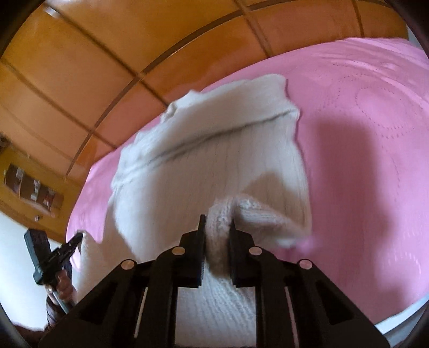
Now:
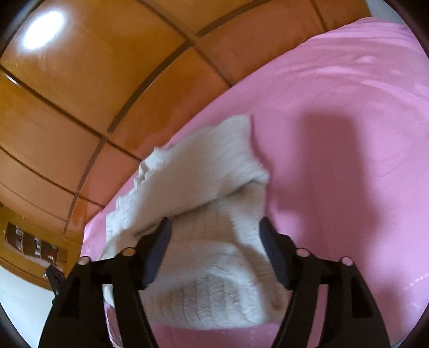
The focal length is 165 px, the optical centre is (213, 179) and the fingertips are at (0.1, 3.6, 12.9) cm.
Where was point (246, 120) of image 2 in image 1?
[283, 79]
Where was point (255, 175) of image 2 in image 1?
[289, 109]
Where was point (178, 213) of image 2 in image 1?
[212, 134]
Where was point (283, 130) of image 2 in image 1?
[312, 92]
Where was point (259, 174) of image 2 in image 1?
[292, 109]
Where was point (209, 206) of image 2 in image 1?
[243, 129]
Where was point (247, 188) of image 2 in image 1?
[280, 119]
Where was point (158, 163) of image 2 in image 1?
[192, 102]
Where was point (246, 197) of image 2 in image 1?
[279, 126]
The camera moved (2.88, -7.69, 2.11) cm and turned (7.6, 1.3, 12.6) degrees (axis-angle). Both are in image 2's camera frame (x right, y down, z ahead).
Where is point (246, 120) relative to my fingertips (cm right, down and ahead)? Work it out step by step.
Match in image 1: (283, 79)
Lens distortion: too large to triangulate
Depth by eye ≈ 25.2 cm
Right of the camera ≈ 5.3 cm
Down from the camera ≈ -9.5 cm
From the fingertips = (right, down, depth) − fingertips = (5.3, -9.5, 25.2) − (0.1, 3.6, 12.9) = (5.2, -13.1, 12.3) cm
If I closed now, would that point be between the fingertips? no
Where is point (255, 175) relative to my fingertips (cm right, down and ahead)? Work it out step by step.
Match in image 1: (289, 109)
Lens distortion: too large to triangulate
Depth by eye ≈ 18.5 cm
Right of the camera = (x − centre x) × depth / focal length = (255 − 213) × 18.5 / 165 = 4.7 cm
Down from the camera = (y − centre y) × depth / focal length = (175 − 179) × 18.5 / 165 = -0.4 cm
From the fingertips = (right, down, depth) − fingertips = (4.7, -0.4, 18.5) − (0.1, 3.6, 12.9) = (4.6, -4.0, 5.6) cm
If I closed now, would that point be between the fingertips? no
